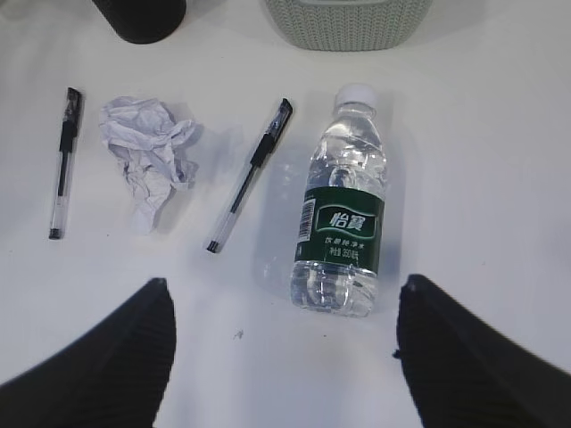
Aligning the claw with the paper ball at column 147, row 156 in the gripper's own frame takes 104 mm to the left and 43 mm down.
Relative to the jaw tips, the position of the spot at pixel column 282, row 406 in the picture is lower.
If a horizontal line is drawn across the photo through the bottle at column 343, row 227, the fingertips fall below it.
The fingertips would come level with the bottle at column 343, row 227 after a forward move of 160 mm.
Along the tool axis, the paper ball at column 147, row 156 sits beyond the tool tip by 238 mm.
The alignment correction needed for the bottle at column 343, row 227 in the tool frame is 44 mm to the right and 68 mm down.
